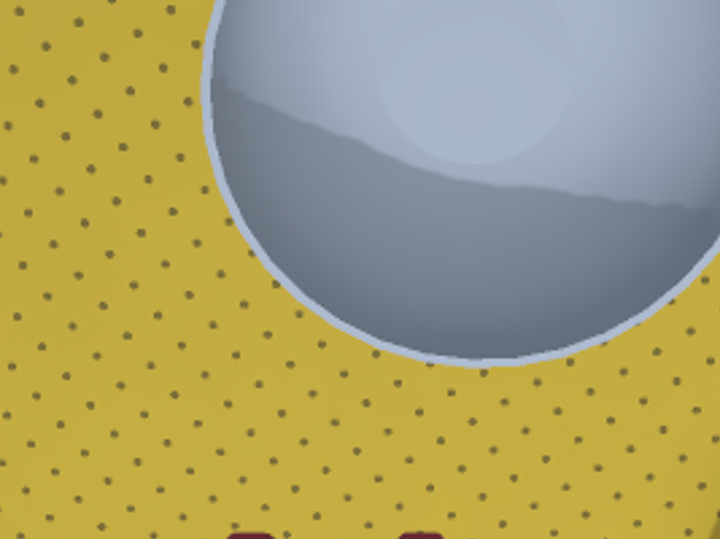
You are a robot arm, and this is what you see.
The bowl @ [489, 82] is at a depth of 413 millimetres.
Comparing the spot at [602, 464] and the spot at [273, 98], the smaller distance from the camera belongs to the spot at [273, 98].
The camera is separated from the spot at [82, 472] by 477 millimetres.
